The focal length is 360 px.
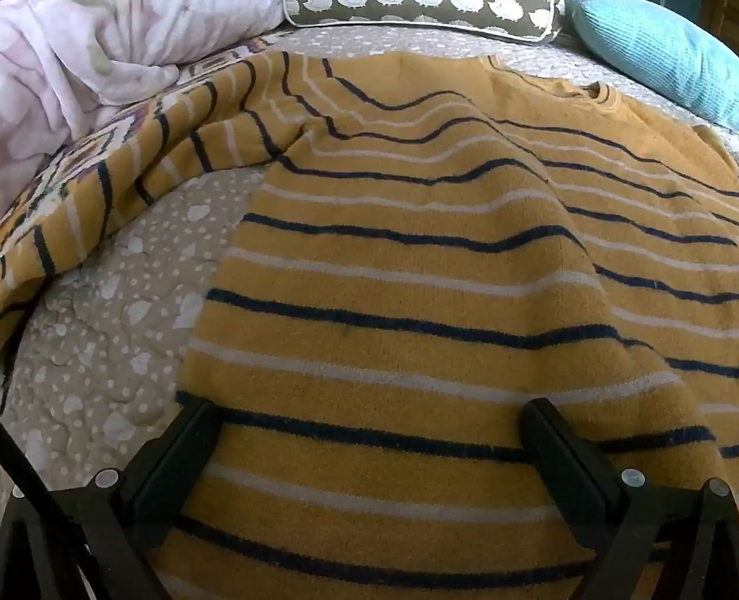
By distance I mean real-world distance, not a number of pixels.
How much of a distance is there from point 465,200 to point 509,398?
0.091m

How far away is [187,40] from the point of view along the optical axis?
323 millimetres

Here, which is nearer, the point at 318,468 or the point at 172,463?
the point at 172,463

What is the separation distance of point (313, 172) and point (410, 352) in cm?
11.1

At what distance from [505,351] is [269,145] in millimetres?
165

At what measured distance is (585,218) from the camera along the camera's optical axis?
15.1 centimetres

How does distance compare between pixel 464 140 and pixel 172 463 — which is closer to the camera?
pixel 172 463

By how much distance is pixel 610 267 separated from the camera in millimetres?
133

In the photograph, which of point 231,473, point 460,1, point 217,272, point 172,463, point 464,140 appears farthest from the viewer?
point 460,1

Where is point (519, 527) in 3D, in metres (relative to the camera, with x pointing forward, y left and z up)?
(0.083, -0.045, -0.068)

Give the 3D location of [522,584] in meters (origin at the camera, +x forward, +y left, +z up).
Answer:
(0.072, -0.044, -0.083)

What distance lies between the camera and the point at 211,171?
0.618 ft

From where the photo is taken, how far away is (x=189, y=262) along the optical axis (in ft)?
0.486

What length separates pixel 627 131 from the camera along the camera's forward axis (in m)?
0.206

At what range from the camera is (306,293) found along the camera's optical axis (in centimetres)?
13.0

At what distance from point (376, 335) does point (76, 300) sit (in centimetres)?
15.3

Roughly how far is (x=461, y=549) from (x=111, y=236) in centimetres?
22.0

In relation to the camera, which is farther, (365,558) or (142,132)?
(142,132)

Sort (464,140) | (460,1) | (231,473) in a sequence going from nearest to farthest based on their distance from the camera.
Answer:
(231,473)
(464,140)
(460,1)

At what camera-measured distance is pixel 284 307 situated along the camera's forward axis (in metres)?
0.127

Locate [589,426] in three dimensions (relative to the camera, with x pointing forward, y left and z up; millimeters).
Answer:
(91, -69, -40)

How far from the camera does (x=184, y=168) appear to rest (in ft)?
0.585

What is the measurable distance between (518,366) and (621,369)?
0.118ft
